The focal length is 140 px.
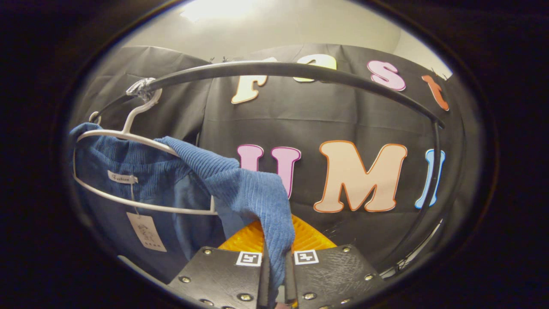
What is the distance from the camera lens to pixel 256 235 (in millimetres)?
88

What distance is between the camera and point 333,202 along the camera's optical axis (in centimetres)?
46.9

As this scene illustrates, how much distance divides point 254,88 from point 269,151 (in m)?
0.411

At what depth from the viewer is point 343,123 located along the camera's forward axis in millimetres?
465

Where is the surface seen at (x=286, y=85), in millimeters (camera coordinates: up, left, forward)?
(398, -53, 580)

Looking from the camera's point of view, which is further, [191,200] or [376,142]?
[376,142]

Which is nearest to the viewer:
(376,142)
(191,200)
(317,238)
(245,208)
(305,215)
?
(317,238)

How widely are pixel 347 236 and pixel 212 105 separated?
1.094 metres

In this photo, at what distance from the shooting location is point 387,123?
0.387 meters

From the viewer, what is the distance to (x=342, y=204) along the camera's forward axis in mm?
456

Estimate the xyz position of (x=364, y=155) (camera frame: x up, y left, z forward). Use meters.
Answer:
(0.012, -0.326, 0.427)

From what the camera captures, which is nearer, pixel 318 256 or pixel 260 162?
pixel 318 256

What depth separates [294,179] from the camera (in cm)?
53.7

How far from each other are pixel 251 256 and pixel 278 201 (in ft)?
0.180

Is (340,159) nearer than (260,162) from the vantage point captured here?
Yes

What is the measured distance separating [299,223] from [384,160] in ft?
1.573

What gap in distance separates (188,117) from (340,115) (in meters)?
0.812

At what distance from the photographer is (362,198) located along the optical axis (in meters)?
0.427

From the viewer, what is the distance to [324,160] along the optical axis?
19.20 inches

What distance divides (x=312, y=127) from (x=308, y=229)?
481mm

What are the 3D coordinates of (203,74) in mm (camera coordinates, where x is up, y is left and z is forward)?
(99, 75, 103)

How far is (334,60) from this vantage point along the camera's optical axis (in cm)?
48.0

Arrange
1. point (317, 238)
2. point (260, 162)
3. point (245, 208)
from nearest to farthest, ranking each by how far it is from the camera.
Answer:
point (317, 238)
point (245, 208)
point (260, 162)
